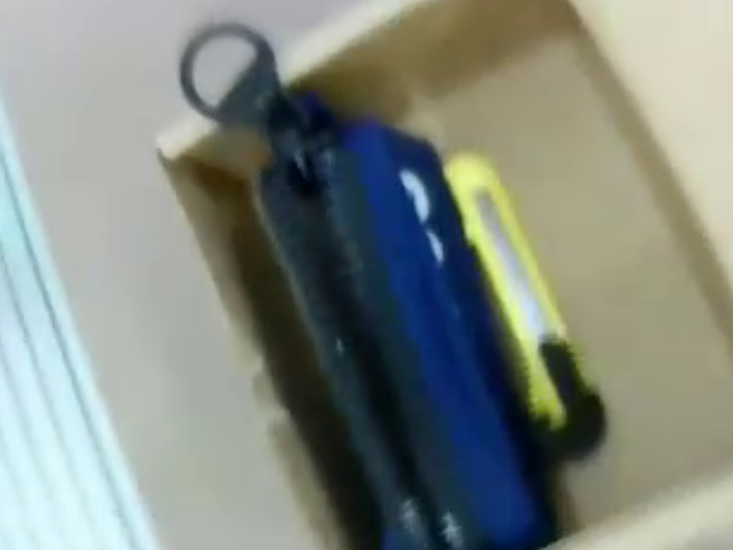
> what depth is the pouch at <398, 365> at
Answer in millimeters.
roughly 310 mm
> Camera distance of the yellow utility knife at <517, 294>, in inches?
roughly 15.5 in
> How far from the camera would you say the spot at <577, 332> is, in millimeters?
roughly 386 mm
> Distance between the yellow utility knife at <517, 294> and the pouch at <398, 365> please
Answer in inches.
roughly 4.1 in
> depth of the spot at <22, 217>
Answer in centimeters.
roughly 67.8 cm
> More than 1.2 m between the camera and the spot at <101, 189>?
no
